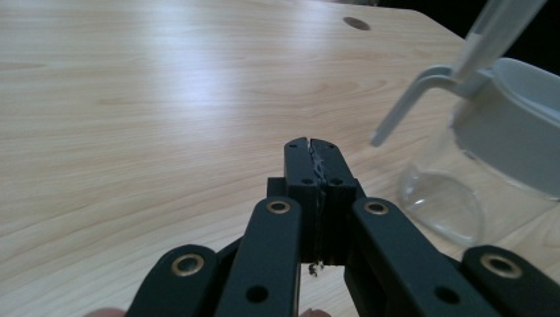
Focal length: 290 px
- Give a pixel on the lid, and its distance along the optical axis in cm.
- 502,25, 13.0 cm
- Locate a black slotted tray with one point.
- not in frame
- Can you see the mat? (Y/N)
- N
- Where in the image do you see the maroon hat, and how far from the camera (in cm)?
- not in view
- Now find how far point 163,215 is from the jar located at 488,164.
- 18.8 cm
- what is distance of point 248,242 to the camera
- 6.2 cm
